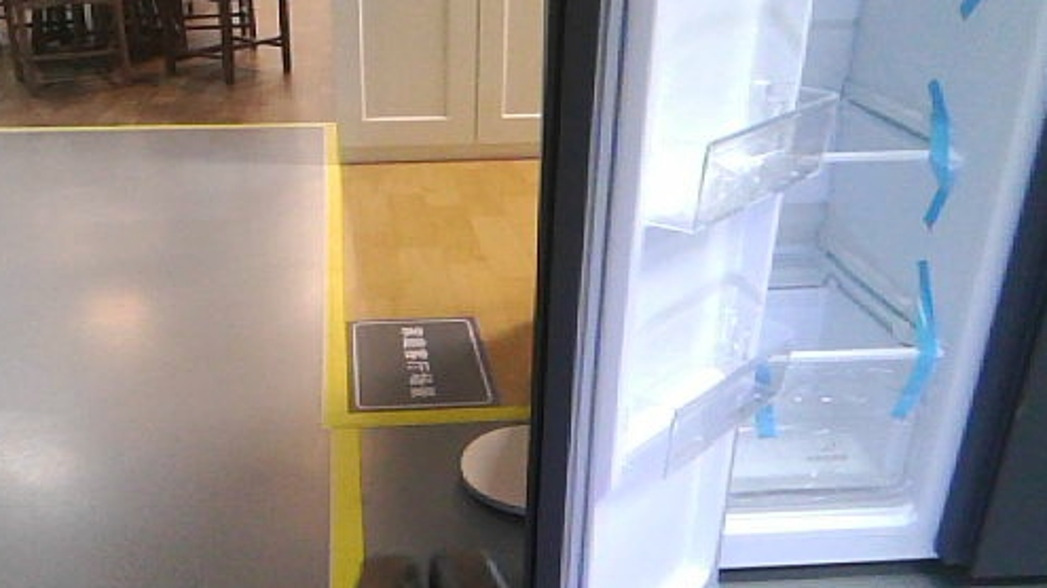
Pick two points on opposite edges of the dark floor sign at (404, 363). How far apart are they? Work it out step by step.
True size ~ 28.7 cm
Endpoints: (352, 365), (486, 361)
Size in pixels = sqrt((486 - 352)**2 + (365 - 361)**2) = 134 px
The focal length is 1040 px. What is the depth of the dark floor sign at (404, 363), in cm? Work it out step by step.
Depth = focal length * true size / size in pixels = 1040 * 28.7 / 134 = 222.7 cm
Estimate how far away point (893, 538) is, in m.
1.570
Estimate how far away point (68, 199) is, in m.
3.343
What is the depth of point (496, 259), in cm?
282.1
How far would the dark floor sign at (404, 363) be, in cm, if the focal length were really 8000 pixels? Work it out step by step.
Depth = focal length * true size / size in pixels = 8000 * 28.7 / 134 = 1713.4 cm
